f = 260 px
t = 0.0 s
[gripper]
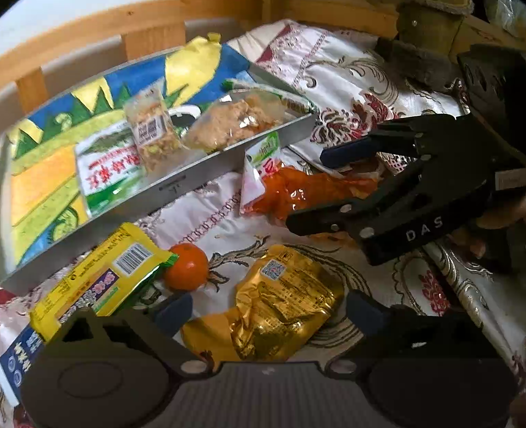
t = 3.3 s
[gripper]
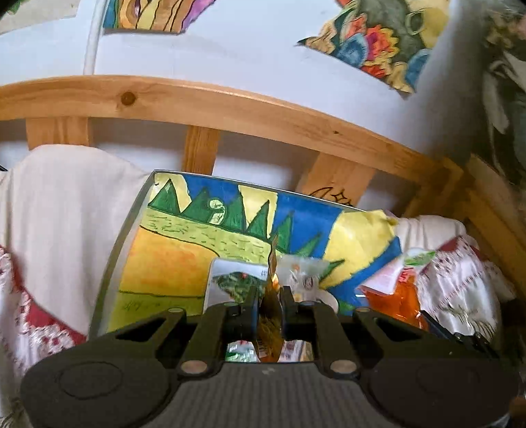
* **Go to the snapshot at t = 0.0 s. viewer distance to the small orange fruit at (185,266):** 160mm
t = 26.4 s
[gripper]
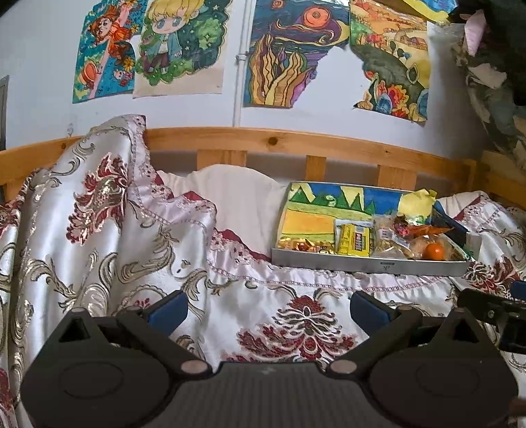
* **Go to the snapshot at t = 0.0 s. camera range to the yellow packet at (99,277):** 133mm
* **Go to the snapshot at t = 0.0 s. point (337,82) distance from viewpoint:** 292mm
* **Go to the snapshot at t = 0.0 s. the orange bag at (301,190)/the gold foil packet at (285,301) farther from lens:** the orange bag
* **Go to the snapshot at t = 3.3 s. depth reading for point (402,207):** 513mm
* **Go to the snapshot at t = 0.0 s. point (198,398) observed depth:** 43mm
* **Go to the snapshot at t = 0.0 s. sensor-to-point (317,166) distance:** 240mm
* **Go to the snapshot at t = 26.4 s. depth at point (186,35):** 536mm
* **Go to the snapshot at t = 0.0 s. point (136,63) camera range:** 295mm
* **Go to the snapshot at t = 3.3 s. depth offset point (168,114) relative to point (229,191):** -50mm
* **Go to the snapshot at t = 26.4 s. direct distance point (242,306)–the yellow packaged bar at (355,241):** 213mm
